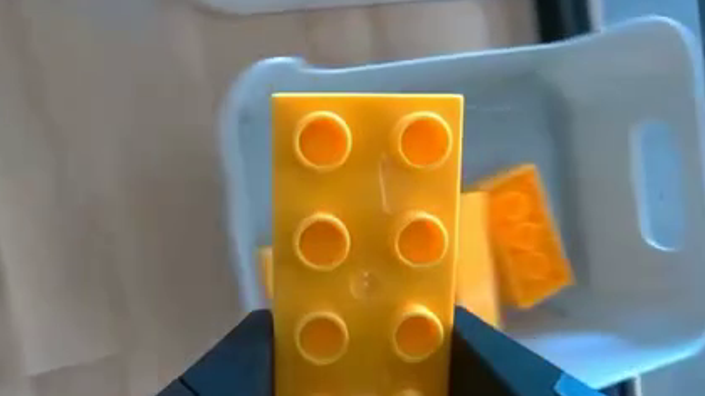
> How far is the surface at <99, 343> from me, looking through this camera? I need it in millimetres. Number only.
219
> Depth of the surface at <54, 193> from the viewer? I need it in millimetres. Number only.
214
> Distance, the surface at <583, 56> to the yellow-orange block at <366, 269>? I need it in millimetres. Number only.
207
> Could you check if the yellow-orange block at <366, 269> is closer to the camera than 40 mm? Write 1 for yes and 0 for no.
0
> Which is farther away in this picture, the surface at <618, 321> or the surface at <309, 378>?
surface at <618, 321>
